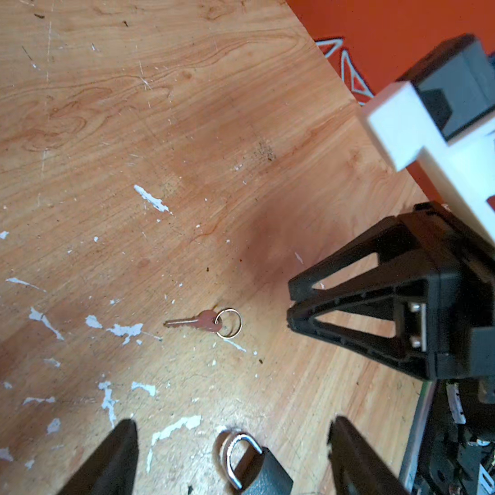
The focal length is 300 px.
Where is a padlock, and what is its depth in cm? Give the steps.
Pixel: (262, 481)
Opposite edges: (236, 493), (278, 462)
Size in pixels = √((278 - 236)² + (493 - 462)²) = 52 px
Real size ≈ 3.1 cm
Distance = focal length × real size / size in pixels = 300 × 3.1 / 52 = 17.9 cm
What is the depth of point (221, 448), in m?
0.192
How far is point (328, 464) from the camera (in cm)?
8.1
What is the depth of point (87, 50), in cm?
23.7
